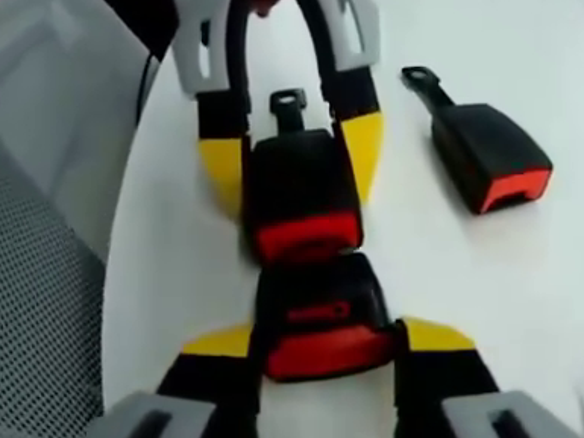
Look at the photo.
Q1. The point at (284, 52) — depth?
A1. Roughly 29.6 centimetres.

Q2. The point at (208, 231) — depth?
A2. Roughly 17.5 centimetres.

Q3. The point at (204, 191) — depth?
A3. Roughly 19.3 centimetres.

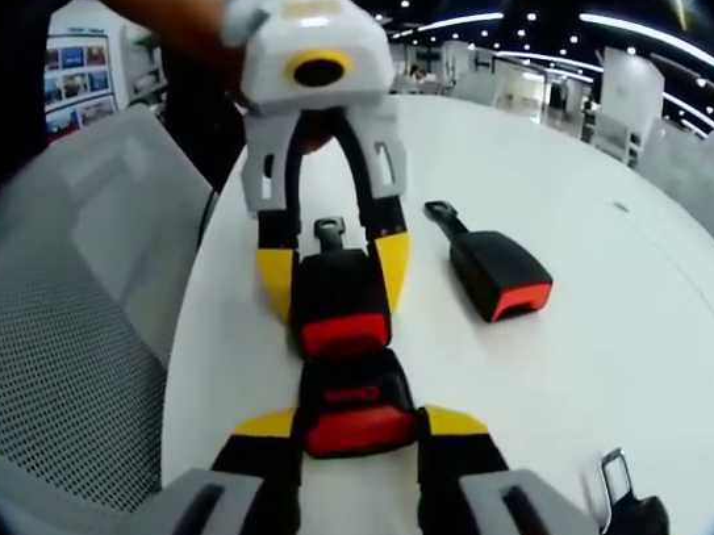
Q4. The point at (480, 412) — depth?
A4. Roughly 11.9 centimetres.

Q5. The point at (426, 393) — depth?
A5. Roughly 13.1 centimetres.

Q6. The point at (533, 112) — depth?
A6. Roughly 407.9 centimetres.

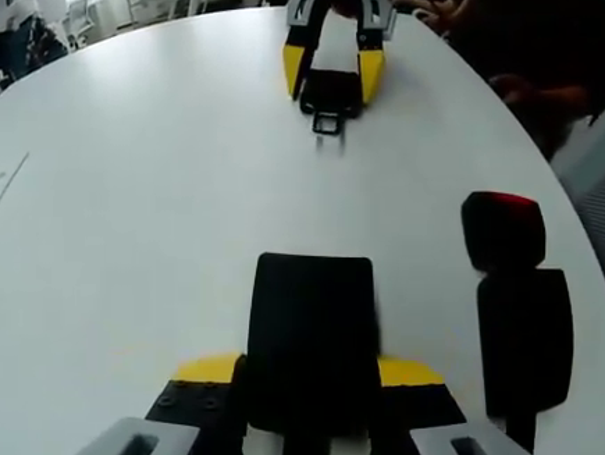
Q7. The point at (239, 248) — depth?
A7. Roughly 16.3 centimetres.

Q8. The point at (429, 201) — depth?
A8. Roughly 18.0 centimetres.

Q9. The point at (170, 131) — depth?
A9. Roughly 22.6 centimetres.

